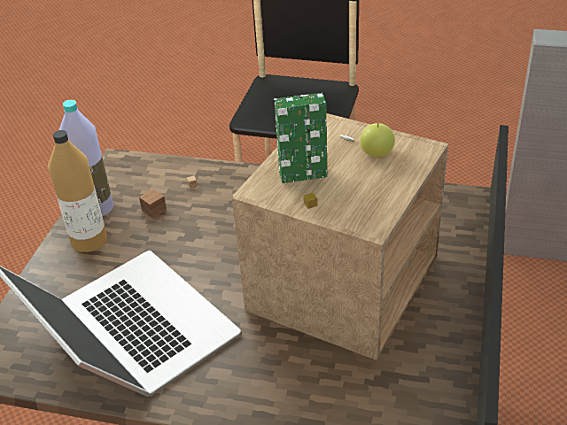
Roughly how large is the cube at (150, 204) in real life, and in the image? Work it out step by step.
Real size ≈ 6.8 cm
Edge pixels: (142, 210), (164, 196)
Size in pixels = sqrt((164 - 142)^2 + (210 - 196)^2) = 26 px
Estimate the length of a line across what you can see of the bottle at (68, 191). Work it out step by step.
Real size ≈ 8.4 cm
Edge pixels: (56, 195), (93, 186)
Size in pixels = sqrt((93 - 56)^2 + (195 - 186)^2) = 38 px
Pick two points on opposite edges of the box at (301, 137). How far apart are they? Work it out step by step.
Real size ≈ 9.3 cm
Edge pixels: (277, 139), (326, 136)
Size in pixels = sqrt((326 - 277)^2 + (139 - 136)^2) = 49 px
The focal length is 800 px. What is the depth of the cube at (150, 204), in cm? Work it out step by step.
Depth = focal length * real size / size in pixels = 800 * 6.8 / 26 = 209.2 cm
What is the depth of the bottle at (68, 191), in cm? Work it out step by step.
Depth = focal length * real size / size in pixels = 800 * 8.4 / 38 = 176.8 cm
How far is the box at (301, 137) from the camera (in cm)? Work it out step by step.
Depth = focal length * real size / size in pixels = 800 * 9.3 / 49 = 151.8 cm
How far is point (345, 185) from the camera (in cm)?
154.3
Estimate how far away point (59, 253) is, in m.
1.904
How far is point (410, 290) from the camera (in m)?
1.736
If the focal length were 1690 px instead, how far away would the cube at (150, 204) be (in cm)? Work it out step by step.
Depth = focal length * real size / size in pixels = 1690 * 6.8 / 26 = 442.0 cm
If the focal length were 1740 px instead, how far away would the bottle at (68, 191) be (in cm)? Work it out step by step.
Depth = focal length * real size / size in pixels = 1740 * 8.4 / 38 = 384.6 cm
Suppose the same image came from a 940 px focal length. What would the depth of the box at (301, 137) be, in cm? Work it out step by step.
Depth = focal length * real size / size in pixels = 940 * 9.3 / 49 = 178.4 cm
